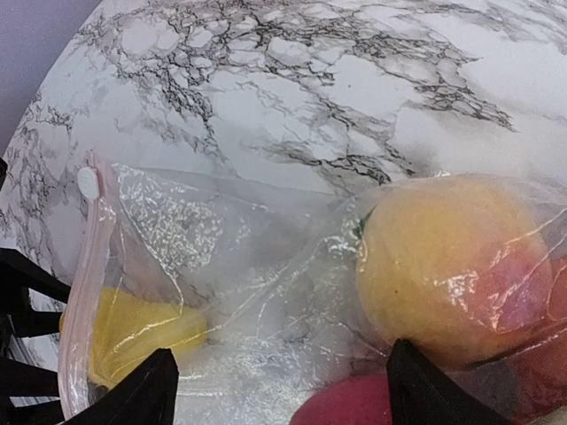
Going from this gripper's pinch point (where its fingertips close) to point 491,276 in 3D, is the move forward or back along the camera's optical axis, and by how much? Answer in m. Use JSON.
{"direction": "back", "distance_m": 0.020}

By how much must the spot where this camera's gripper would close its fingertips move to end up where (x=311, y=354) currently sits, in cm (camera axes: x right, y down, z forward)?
(1.7, 2.8, 6.0)

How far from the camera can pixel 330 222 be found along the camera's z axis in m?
0.168

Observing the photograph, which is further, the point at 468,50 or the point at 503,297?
the point at 468,50

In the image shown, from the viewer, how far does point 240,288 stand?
6.89 inches

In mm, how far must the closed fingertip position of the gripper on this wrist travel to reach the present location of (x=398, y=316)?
42

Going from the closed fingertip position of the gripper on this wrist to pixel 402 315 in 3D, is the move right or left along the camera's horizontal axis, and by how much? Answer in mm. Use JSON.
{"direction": "right", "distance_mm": 40}

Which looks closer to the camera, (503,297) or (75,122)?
(503,297)

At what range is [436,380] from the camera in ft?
0.217

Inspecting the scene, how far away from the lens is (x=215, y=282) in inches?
7.11

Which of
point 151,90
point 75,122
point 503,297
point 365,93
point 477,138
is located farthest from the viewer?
point 75,122

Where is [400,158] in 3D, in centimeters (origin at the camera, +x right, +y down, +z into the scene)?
(7.0, -2.9, 16.4)

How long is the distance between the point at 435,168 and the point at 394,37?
0.336 ft

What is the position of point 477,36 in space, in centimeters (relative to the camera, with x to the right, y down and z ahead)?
(14.6, -12.6, 16.3)

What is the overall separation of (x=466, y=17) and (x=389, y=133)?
127mm

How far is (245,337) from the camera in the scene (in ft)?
0.548

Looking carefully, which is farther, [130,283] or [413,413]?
[130,283]

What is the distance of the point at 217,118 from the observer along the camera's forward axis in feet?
0.685

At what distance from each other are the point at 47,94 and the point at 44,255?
24.1cm

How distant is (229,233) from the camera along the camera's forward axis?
18.5cm

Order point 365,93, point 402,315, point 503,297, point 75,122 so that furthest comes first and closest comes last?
point 75,122 → point 365,93 → point 402,315 → point 503,297

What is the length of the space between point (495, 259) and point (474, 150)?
10.3cm

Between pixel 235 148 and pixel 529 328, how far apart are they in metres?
0.185

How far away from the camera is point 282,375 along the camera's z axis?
0.510 feet

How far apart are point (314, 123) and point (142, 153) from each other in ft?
0.450

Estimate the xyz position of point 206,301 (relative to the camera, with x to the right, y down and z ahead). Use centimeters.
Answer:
(-4.3, 5.6, 17.9)

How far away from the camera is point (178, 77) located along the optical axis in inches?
9.20
